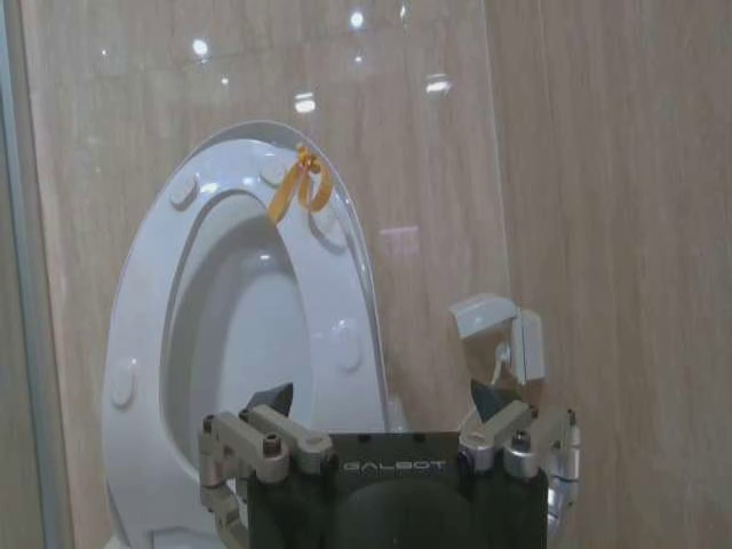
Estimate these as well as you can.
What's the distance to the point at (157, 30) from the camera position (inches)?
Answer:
33.1in
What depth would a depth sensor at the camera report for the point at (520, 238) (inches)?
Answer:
29.0in
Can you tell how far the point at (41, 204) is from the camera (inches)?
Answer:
33.7in
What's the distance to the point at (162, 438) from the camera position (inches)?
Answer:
18.3in
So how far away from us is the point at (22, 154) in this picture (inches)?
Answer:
32.5in
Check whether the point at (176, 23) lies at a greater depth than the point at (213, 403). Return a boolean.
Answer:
True
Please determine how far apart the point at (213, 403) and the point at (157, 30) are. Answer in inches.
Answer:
27.3in
